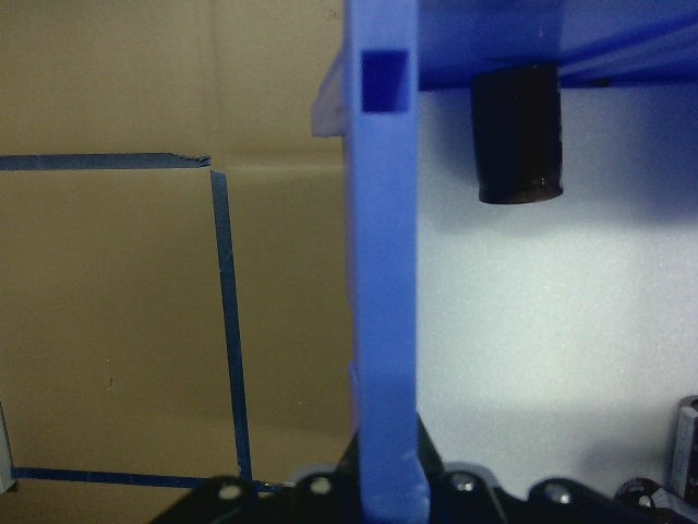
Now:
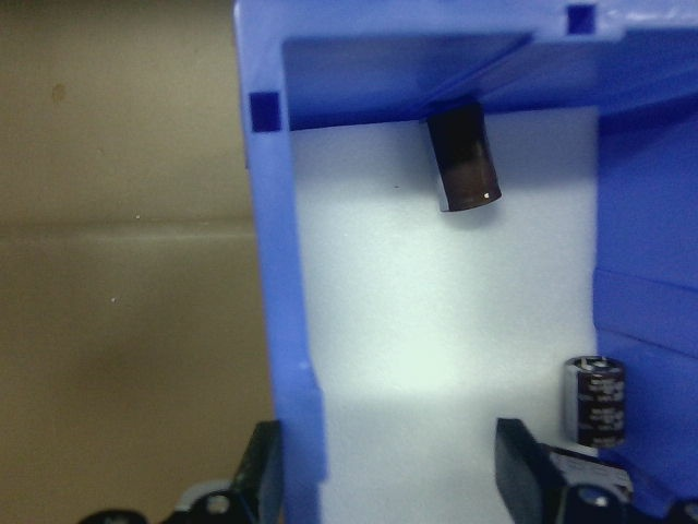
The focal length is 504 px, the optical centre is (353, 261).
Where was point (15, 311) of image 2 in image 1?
out of view
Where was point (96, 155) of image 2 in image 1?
out of view
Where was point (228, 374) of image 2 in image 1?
out of view
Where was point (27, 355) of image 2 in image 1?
out of view
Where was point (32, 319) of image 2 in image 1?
out of view
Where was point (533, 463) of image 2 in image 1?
on the gripper
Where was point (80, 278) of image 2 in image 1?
out of view
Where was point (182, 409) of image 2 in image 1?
out of view
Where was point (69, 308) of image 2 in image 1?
out of view
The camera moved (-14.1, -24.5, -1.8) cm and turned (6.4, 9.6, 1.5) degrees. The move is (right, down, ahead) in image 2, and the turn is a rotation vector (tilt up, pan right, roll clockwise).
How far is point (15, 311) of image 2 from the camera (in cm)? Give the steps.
Same point in image 1: out of view, so can't triangulate
Depth by eye ≈ 28.4 cm
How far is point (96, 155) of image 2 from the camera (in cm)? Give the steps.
Same point in image 1: out of view, so can't triangulate
Depth by eye ≈ 27.6 cm
